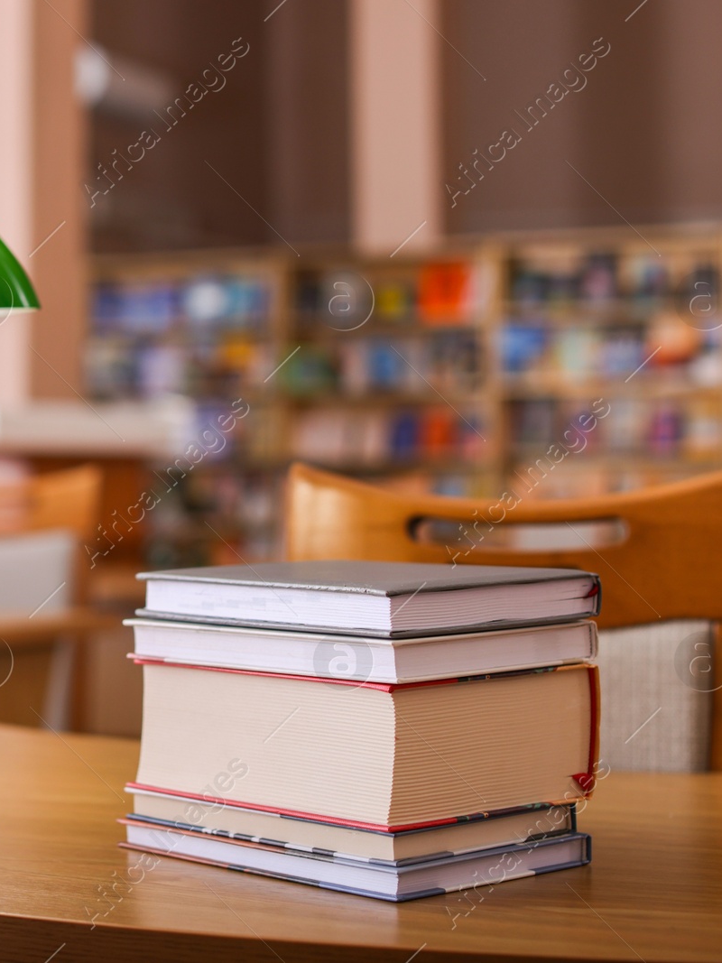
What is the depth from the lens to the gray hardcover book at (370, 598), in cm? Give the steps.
Edges: (147, 590), (598, 607)
Real size parallel to the image plane ≈ 21.0 cm
Size in the image = √((598 − 147)² + (607 − 590)²) = 451 px
Focal length ≈ 3390 px
Distance = focal length × real size / size in the image = 3390 × 21.0 / 451 = 157.8 cm
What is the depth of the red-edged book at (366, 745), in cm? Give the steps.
Edges: (139, 745), (595, 748)
Real size parallel to the image plane ≈ 21.0 cm
Size in the image = √((595 − 139)² + (748 − 745)²) = 456 px
Distance = focal length × real size / size in the image = 3390 × 21.0 / 456 = 156.1 cm
